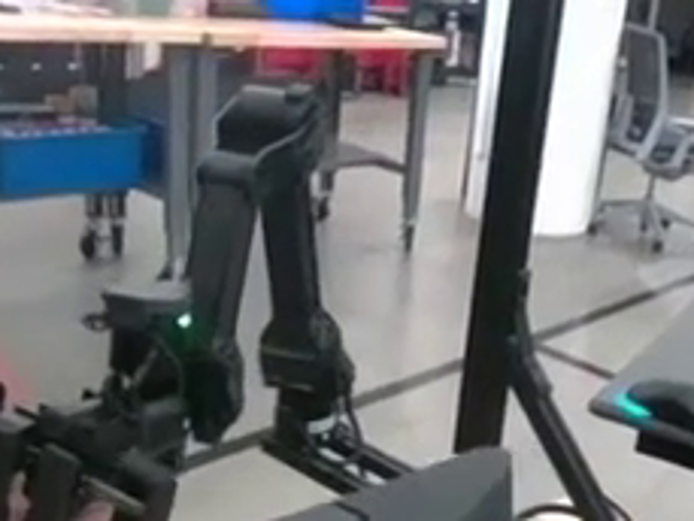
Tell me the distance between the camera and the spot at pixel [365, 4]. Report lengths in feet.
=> Around 13.9 feet.
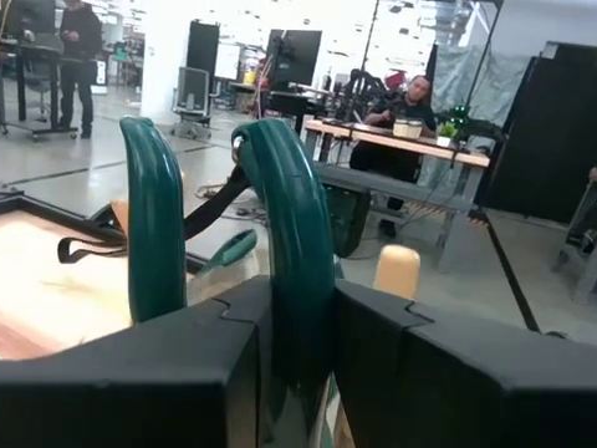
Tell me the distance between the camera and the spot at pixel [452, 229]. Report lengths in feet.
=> Around 10.5 feet.
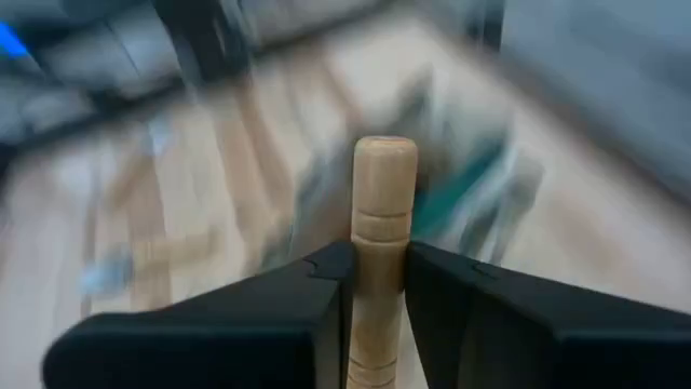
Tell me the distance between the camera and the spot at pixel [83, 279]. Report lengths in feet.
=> Around 1.4 feet.
